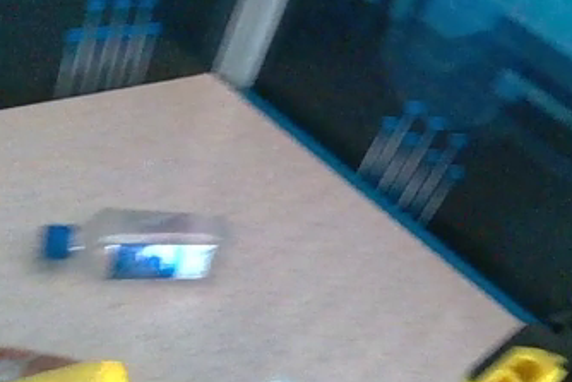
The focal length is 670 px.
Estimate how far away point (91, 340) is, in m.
0.542
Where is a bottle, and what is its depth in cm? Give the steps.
Position in the image: (131, 244)
Opposite edges: (41, 244), (218, 244)
Apparent span = 218 - 41 = 177 px
Real span ~ 14.9 cm
Depth = focal length * real span / apparent span = 670 * 14.9 / 177 = 56.4 cm
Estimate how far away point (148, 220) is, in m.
0.606
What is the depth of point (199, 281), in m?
0.646
